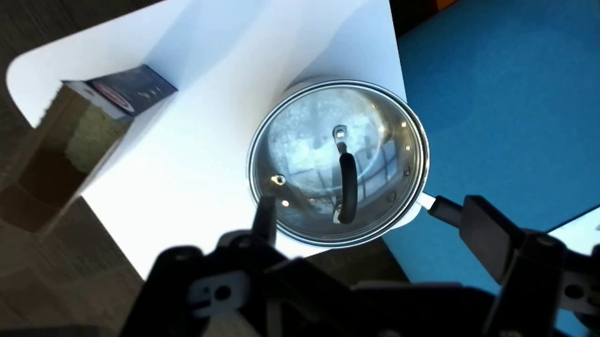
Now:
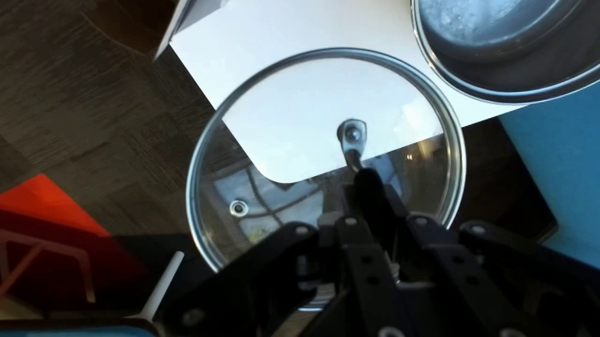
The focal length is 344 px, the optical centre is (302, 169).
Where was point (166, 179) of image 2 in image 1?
[65, 265]
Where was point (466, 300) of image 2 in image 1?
on the gripper
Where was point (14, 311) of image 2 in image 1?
out of view
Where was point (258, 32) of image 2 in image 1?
[151, 175]
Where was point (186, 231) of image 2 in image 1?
[82, 322]
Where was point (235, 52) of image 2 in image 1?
[130, 189]
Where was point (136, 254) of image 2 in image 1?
out of view
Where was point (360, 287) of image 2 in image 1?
on the gripper
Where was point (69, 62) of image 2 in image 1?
out of view
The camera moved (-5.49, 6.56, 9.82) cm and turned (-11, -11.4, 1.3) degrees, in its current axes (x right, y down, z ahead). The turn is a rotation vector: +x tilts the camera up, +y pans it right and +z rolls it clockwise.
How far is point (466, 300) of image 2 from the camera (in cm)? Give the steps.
In image 1: it moves with the camera, so can't triangulate
Estimated depth ~ 8.2 cm
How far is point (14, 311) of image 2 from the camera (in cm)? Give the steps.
In image 1: out of view, so can't triangulate
Estimated depth ~ 147.7 cm
